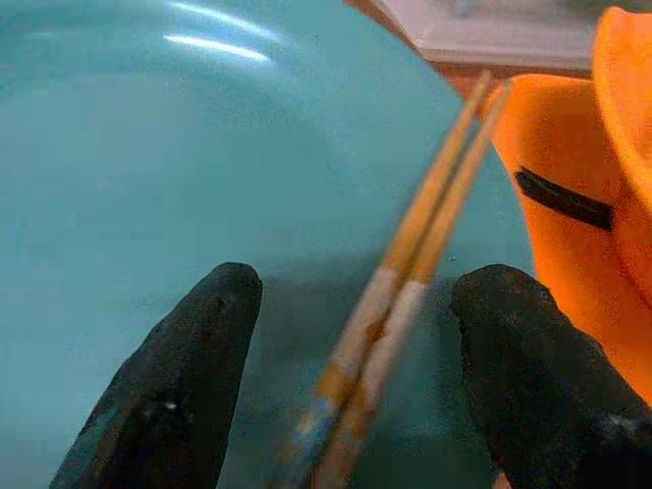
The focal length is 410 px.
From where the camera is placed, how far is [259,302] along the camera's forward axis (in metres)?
0.093

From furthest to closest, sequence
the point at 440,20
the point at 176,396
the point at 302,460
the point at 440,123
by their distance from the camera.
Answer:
the point at 440,20
the point at 440,123
the point at 302,460
the point at 176,396

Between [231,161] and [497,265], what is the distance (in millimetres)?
85

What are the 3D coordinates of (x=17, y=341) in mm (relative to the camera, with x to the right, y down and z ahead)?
(-73, 25, 97)

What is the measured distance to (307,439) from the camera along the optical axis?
0.085 m

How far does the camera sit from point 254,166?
131 mm

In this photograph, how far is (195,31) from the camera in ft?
0.482

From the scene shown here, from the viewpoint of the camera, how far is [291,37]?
14.8 centimetres

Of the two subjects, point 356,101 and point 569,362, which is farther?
point 356,101

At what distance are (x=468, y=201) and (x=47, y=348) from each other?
0.117 m

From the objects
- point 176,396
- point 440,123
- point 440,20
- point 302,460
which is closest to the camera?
point 176,396

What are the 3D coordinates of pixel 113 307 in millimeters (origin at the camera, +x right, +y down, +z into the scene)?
(-54, 17, 104)

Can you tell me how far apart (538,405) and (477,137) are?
0.097 metres

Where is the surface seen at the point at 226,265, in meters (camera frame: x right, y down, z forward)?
(-0.022, 0.006, 0.093)

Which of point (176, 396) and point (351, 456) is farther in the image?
point (351, 456)

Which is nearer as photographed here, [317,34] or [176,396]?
[176,396]

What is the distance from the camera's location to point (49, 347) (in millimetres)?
97

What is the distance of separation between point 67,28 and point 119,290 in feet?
0.323

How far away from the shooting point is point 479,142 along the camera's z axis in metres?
0.135

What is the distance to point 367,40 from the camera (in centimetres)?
15.1

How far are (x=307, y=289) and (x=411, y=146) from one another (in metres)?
0.060

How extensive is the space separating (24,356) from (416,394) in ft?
0.301

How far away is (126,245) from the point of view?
0.369ft
